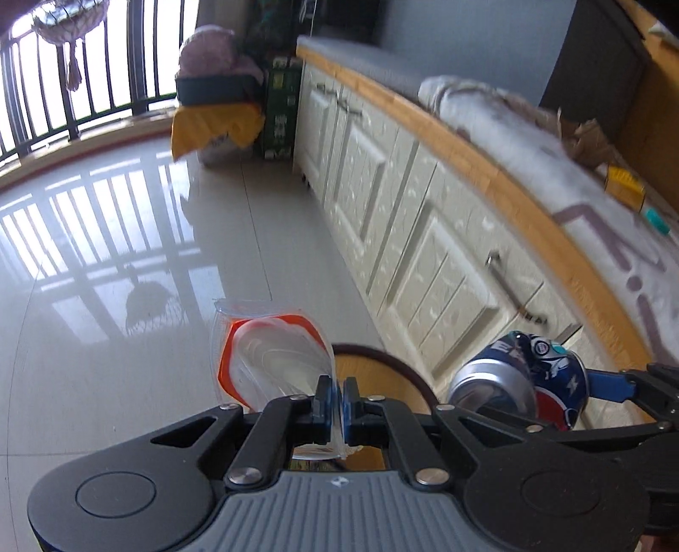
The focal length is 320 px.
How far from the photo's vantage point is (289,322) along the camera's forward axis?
0.151 metres

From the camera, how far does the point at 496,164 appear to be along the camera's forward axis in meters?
0.266

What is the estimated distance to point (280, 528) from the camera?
1.78 inches

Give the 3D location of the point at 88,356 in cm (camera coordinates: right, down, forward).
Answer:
(-61.1, 11.5, 58.9)

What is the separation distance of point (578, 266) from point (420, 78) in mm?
412

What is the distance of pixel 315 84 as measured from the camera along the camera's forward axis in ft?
2.474

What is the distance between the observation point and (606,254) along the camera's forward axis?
0.176 metres

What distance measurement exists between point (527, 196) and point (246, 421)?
289mm

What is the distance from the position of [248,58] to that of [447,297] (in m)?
1.300

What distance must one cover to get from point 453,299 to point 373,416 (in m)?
0.370

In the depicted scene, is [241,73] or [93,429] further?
[241,73]

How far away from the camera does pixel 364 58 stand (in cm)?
49.3

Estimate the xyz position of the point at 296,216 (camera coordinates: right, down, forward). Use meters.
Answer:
(-0.136, -0.299, 0.987)

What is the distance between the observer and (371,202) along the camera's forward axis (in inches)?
24.47

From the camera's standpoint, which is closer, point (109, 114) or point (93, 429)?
point (93, 429)

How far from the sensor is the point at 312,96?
0.795 metres
